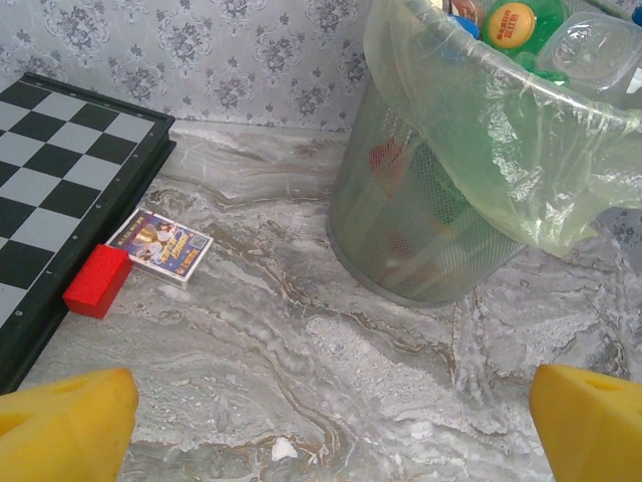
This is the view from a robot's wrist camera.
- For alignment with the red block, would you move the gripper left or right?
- left
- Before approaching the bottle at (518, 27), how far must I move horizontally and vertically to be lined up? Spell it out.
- fourteen centimetres to the right, nine centimetres up
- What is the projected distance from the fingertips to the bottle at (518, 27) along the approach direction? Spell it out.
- twenty-seven centimetres
